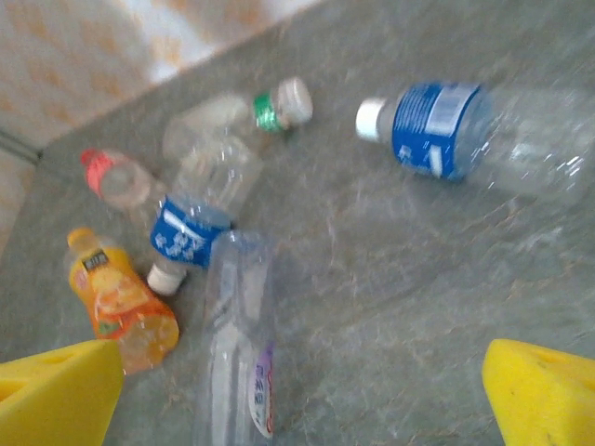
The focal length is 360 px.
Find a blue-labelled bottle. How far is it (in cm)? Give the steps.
Position in the image: (522, 141)
Endpoints: (468, 180), (482, 86)
Span in pixels = sqrt((482 - 468)^2 + (180 - 86)^2) = 95 px
Actual span ≈ 6.1 cm
Distance from the camera = focal length * actual span / span in pixels = 360 * 6.1 / 95 = 23.1 cm
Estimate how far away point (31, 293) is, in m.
0.51
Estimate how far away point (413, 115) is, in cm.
24.5
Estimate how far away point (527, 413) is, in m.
0.08
